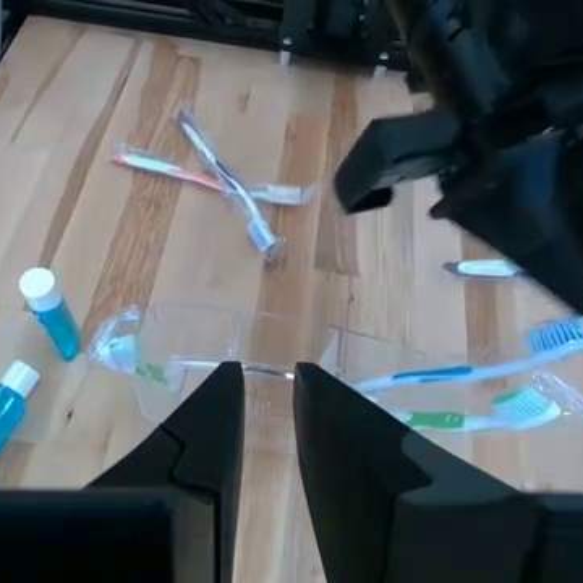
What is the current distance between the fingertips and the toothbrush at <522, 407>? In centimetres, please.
approx. 17.2 cm
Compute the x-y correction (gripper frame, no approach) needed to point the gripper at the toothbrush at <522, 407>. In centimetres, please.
right: 12.1 cm, down: 7.1 cm
